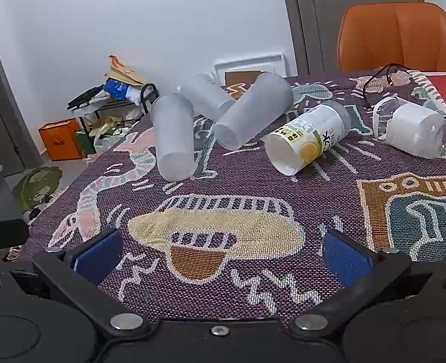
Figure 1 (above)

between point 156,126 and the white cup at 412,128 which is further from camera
Point 156,126
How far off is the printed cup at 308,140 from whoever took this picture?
38 cm
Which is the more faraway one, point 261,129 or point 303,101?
Point 303,101
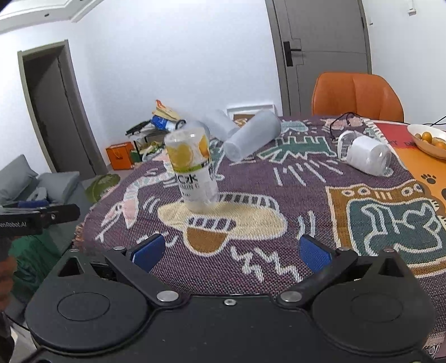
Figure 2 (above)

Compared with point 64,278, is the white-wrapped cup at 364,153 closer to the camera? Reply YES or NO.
NO
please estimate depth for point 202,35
161 cm
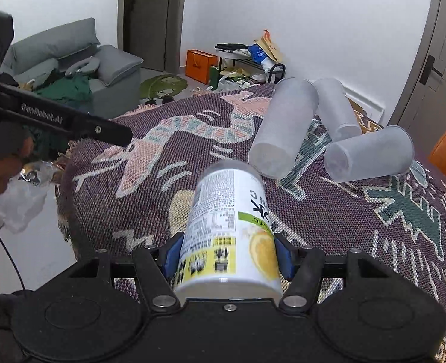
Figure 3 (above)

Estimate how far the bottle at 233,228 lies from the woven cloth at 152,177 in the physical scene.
15 cm
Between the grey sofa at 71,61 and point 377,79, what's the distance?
241 cm
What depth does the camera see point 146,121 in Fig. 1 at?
72 cm
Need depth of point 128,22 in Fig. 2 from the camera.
163 cm
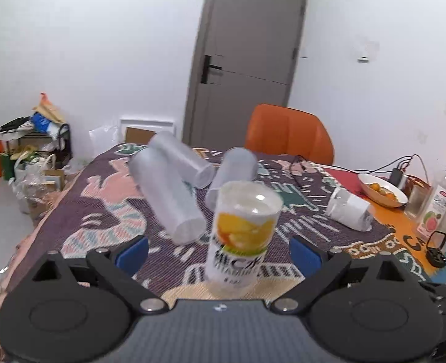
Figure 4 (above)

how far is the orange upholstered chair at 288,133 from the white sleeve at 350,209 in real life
69 cm
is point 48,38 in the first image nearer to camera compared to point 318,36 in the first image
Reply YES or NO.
NO
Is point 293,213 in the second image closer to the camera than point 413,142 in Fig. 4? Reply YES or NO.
YES
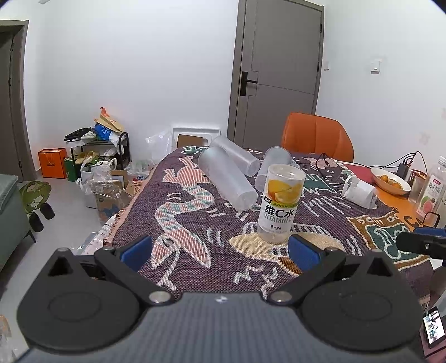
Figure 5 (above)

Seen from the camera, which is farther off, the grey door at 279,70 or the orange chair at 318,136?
The grey door
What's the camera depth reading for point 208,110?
186 cm
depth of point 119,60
154 cm
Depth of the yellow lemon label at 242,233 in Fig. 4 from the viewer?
19 cm
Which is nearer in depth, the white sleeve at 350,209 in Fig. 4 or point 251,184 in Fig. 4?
Point 251,184 in Fig. 4
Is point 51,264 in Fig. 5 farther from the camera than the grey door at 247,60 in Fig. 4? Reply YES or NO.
NO
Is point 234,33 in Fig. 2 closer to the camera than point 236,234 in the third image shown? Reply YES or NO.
NO
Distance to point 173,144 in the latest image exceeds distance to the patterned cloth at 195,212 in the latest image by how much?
144 cm
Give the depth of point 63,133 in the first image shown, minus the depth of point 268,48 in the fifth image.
83 cm
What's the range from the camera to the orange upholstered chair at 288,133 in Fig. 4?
103 cm
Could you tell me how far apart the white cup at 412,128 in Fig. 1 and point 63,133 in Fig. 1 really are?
262 cm
